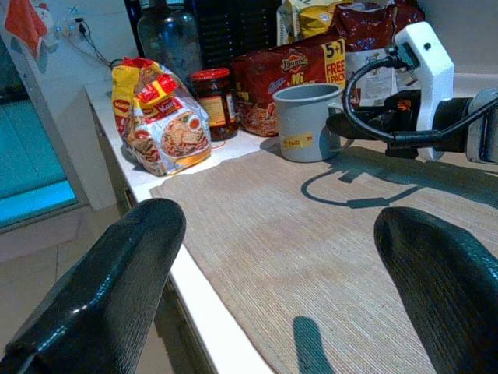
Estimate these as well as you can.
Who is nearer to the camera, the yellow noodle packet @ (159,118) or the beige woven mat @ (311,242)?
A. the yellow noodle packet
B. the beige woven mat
B

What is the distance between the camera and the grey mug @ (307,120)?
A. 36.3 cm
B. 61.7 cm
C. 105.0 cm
A

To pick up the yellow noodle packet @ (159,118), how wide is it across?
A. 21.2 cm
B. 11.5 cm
B

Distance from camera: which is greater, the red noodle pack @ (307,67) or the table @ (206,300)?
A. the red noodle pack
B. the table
A

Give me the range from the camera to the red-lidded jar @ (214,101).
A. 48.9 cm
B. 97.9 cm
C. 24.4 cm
A

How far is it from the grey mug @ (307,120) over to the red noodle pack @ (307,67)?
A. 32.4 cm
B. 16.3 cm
B

